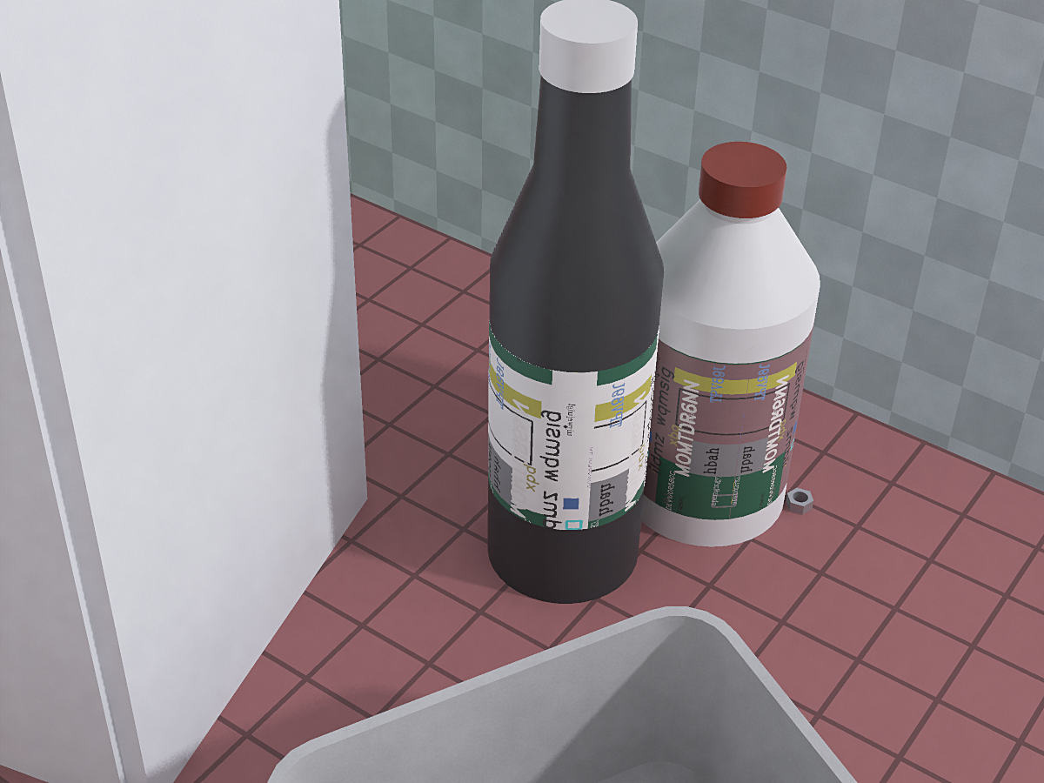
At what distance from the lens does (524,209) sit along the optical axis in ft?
1.791

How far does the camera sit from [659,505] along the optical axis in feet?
2.153

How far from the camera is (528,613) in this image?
0.631 m

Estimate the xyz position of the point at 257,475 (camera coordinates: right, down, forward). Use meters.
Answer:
(-0.091, 0.029, 0.570)

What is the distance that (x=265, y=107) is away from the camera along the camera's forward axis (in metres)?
0.505

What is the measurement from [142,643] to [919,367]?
58.6 cm

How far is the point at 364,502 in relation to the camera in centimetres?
67.5

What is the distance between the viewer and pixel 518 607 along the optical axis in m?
0.633

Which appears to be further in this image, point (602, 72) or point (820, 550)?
point (820, 550)

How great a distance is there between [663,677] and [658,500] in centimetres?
12.0

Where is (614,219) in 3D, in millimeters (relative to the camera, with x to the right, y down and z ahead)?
(30, -56, 538)

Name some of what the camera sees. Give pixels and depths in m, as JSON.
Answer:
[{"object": "nut", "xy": [800, 497], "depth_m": 0.680}]

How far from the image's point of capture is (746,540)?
2.176ft

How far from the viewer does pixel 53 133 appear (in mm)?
404

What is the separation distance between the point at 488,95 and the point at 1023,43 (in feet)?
1.187

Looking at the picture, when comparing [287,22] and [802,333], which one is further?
[802,333]

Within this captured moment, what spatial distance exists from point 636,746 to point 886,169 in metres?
0.458

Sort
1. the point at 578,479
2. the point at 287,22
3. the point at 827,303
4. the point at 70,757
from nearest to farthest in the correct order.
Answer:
the point at 287,22, the point at 70,757, the point at 578,479, the point at 827,303
